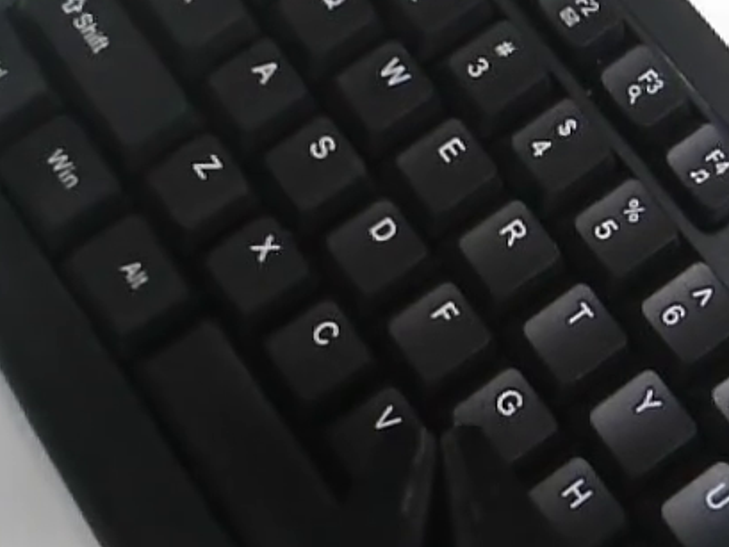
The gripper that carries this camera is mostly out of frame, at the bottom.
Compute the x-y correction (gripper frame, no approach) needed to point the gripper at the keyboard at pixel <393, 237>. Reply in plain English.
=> To line the gripper up with the keyboard at pixel <393, 237> in its own frame, it should move 0.7 centimetres left and 2.8 centimetres up.
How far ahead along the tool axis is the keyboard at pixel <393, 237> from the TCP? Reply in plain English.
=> Only counting the approach direction, the keyboard at pixel <393, 237> is forward of the fingertip plane by 4.8 centimetres.
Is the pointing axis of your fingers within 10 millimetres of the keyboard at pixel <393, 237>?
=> No
